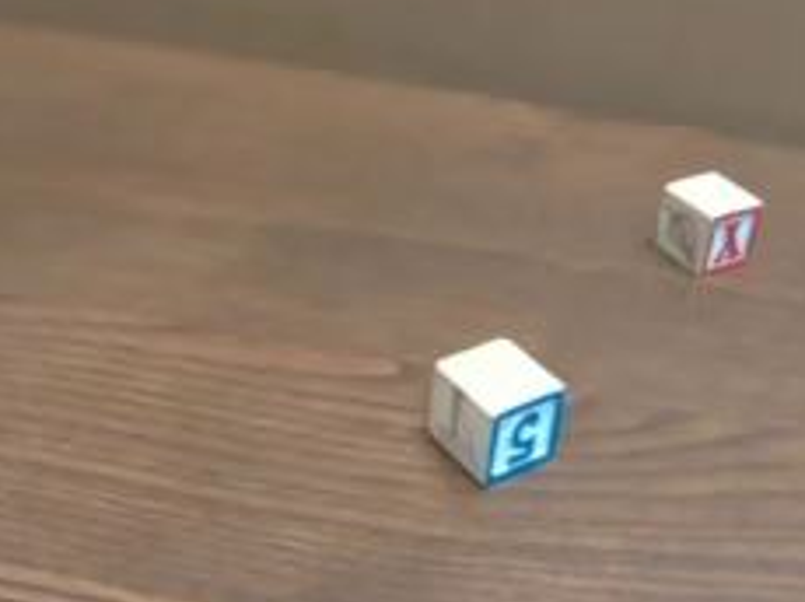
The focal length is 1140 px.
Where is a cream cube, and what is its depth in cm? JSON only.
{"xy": [712, 215], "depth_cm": 46.8}
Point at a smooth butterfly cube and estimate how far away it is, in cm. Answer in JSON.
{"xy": [495, 393], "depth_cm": 34.9}
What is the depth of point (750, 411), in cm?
40.3
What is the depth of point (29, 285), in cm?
42.6
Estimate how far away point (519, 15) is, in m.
0.629
